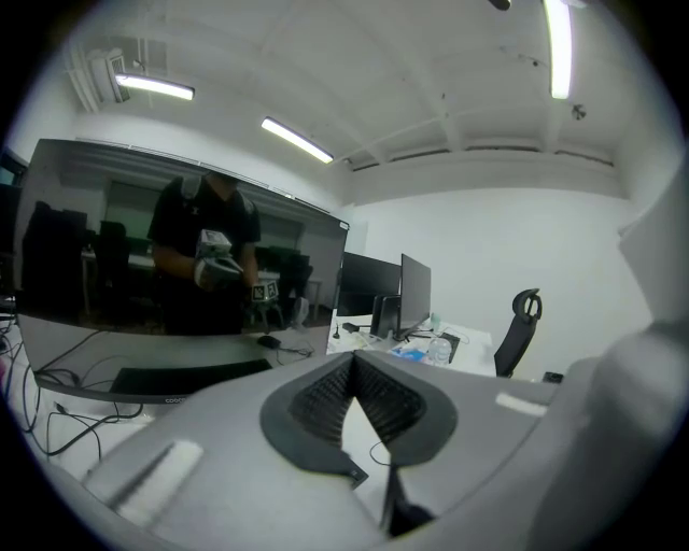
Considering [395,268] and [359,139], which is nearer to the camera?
[395,268]

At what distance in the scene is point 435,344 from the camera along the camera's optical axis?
43.9cm

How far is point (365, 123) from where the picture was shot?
6.935ft

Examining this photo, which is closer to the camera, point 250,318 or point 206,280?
point 206,280

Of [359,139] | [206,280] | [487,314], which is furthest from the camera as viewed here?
[359,139]

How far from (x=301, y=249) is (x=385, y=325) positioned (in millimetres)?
705

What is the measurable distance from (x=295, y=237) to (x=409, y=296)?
2.031 ft

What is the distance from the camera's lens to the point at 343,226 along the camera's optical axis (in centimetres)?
34.8

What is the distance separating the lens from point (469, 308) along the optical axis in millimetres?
1766

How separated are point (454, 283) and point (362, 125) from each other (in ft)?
9.522

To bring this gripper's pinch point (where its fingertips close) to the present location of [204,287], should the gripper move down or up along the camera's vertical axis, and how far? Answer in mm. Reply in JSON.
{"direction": "up", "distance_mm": 34}

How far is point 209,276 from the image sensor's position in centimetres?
18.5

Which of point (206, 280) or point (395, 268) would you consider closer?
point (206, 280)

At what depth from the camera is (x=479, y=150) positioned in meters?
1.760

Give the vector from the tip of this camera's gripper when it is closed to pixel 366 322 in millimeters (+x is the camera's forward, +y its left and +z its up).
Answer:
(949, -117, -272)

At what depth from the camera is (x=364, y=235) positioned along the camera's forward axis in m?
3.073

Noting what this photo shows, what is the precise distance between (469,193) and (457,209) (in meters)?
0.324

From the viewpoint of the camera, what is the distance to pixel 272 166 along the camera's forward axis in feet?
7.617

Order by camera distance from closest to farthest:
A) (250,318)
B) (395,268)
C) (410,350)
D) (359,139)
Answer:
1. (250,318)
2. (410,350)
3. (395,268)
4. (359,139)

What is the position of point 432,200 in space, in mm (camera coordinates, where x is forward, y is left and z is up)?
(2263, -1328, 1158)

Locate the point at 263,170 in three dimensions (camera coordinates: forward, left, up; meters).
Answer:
(2.233, 1.397, 1.711)

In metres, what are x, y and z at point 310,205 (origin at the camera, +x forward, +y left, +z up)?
(2.933, 0.716, 1.328)

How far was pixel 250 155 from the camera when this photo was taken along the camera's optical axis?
2.022 meters

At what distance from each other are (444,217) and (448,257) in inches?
23.91

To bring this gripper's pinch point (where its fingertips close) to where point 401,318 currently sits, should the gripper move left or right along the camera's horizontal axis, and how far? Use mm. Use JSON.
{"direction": "right", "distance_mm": 214}

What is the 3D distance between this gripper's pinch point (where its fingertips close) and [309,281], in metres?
0.217

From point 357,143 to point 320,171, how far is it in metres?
0.935
